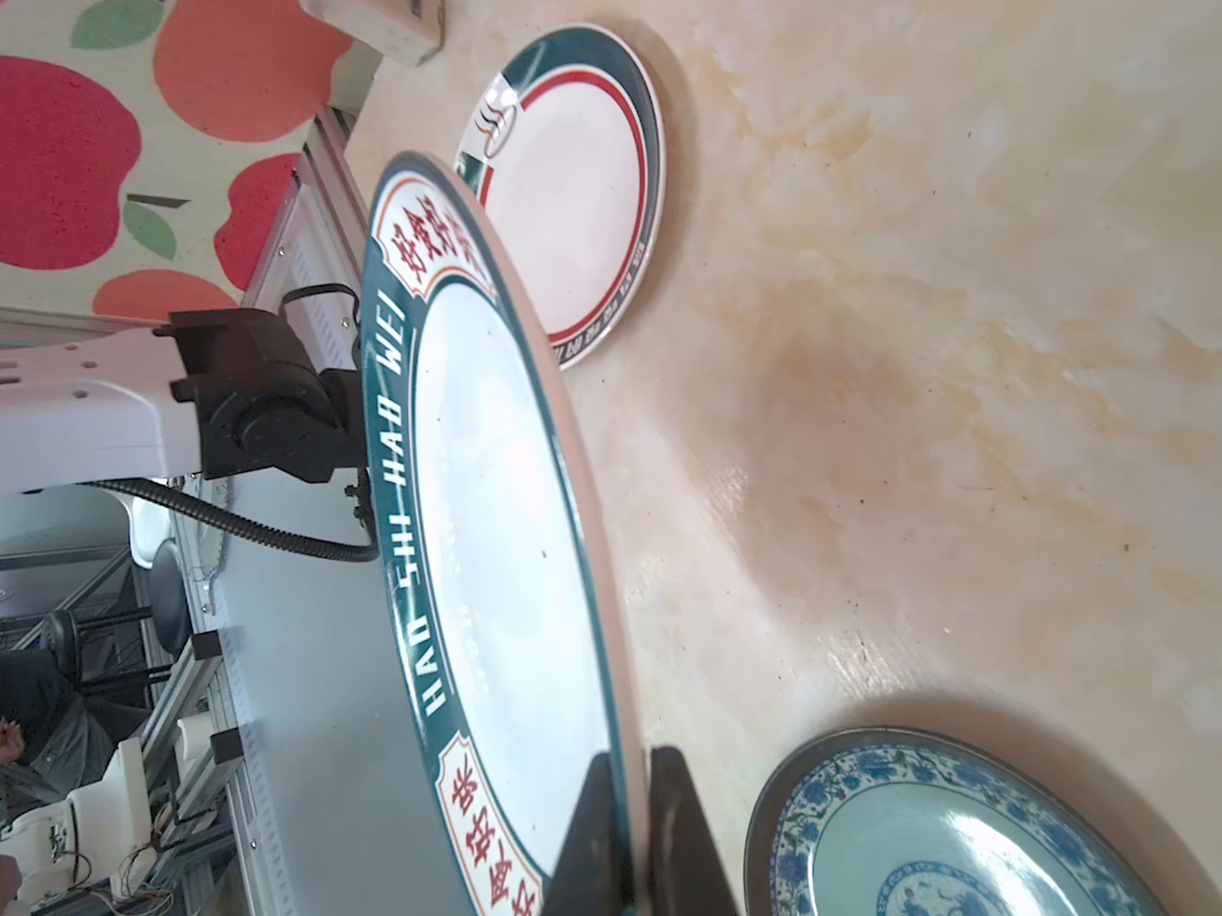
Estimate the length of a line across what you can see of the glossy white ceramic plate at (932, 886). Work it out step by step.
Real span ~ 13.5 cm
Edges: (746, 867), (1128, 867)
Span in pixels = 1128 - 746 = 382 px
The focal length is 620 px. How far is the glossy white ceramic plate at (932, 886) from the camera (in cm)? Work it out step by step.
Distance from the camera = focal length * real span / span in pixels = 620 * 13.5 / 382 = 21.9 cm
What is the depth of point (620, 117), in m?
0.324
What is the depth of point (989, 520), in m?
0.220
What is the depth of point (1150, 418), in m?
0.192
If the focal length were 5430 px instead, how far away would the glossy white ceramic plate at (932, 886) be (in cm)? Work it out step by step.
Distance from the camera = focal length * real span / span in pixels = 5430 * 13.5 / 382 = 191.9 cm
